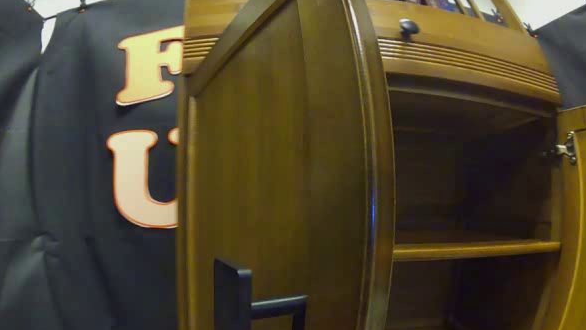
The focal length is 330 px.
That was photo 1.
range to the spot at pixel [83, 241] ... 0.807 m
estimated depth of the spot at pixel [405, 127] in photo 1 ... 0.705 m
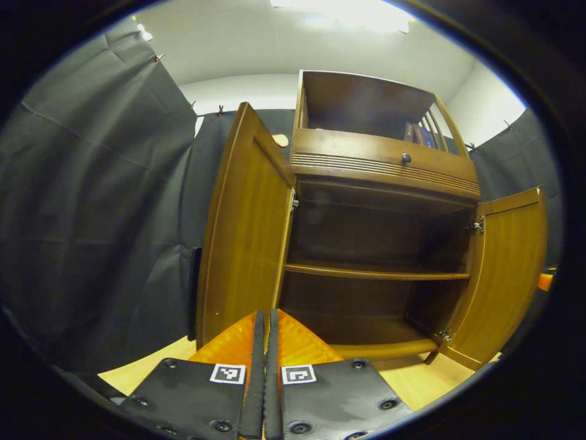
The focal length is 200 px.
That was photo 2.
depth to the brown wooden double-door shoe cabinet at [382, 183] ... 0.448 m
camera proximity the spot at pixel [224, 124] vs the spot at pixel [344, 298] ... the spot at pixel [344, 298]
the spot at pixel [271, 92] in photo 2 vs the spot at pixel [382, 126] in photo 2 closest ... the spot at pixel [382, 126] in photo 2
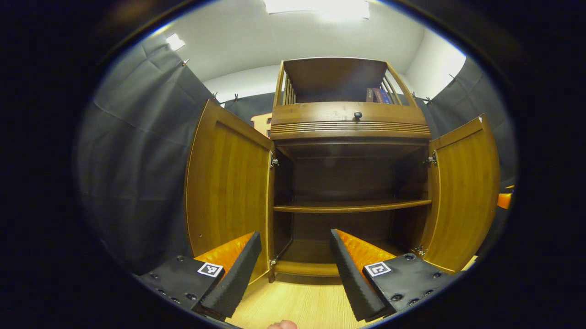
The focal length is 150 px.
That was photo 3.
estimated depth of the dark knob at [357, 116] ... 0.412 m
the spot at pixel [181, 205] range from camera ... 0.708 m
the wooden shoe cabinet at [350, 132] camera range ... 0.422 m
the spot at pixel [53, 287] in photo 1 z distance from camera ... 0.691 m
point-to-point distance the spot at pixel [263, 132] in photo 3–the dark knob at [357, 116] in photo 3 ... 0.751 m
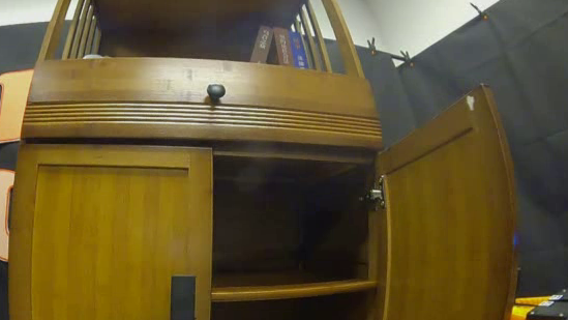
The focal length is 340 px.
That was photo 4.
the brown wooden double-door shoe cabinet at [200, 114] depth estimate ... 0.473 m
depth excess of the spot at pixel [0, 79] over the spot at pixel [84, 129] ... 0.377 m
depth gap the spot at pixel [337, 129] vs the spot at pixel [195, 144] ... 0.077 m
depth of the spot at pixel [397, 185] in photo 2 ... 0.440 m
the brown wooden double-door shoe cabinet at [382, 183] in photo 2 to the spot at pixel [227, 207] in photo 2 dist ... 0.403 m
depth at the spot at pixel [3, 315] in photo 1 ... 0.507 m
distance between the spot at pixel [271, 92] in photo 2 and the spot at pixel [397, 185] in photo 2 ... 1.969 m
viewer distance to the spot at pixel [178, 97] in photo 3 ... 0.636 m
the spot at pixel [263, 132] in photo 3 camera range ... 1.025 m
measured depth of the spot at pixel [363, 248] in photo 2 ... 0.769 m
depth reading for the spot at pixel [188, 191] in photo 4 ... 0.437 m
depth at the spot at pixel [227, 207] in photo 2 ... 0.185 m
